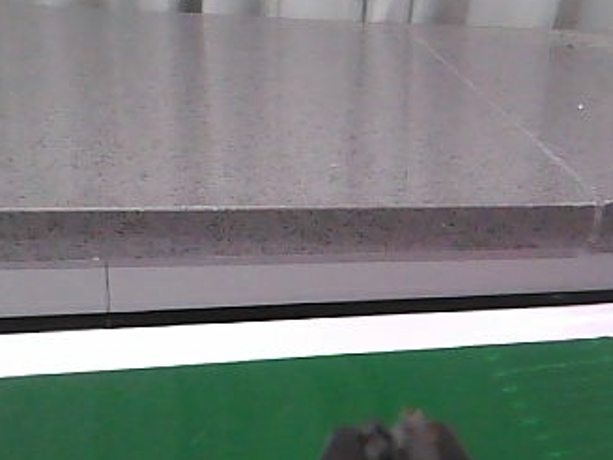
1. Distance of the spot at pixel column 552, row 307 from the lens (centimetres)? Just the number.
74.9
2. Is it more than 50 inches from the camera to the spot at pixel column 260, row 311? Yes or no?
No.
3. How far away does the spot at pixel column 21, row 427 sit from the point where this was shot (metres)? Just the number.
0.461
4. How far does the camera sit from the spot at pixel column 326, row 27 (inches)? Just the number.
48.8
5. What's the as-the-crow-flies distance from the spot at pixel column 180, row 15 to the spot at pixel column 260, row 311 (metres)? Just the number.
0.643
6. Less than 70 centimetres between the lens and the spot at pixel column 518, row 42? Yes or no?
No.
